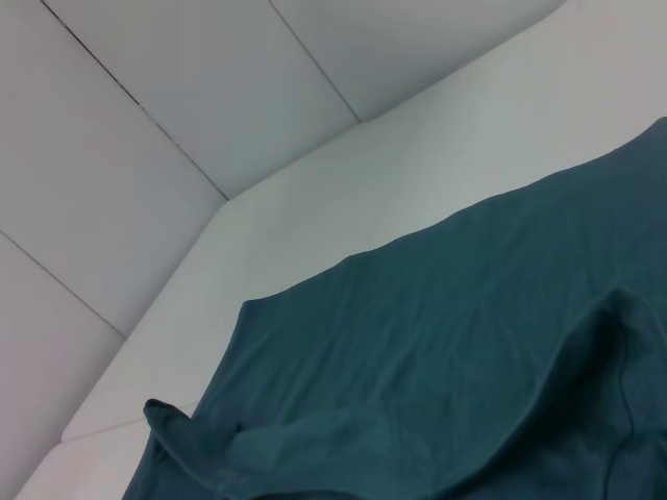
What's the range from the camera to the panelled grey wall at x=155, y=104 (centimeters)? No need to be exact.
123 centimeters
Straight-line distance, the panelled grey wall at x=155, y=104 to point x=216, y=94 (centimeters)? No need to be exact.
14 centimeters
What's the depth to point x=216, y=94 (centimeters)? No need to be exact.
117 centimeters
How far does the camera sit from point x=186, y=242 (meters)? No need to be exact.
1.26 meters
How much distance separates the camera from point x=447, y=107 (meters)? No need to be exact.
0.88 meters
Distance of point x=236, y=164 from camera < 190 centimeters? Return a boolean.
true
